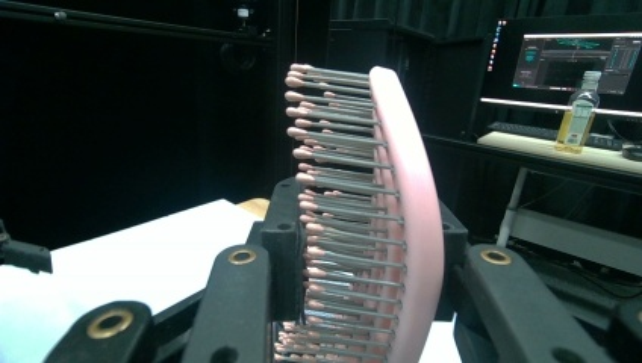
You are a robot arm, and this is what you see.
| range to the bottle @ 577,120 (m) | 1.018 |
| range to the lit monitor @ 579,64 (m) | 1.248 |
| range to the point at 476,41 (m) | 1.450 |
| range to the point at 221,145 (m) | 1.449 |
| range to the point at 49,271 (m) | 0.294 |
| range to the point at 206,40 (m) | 1.202 |
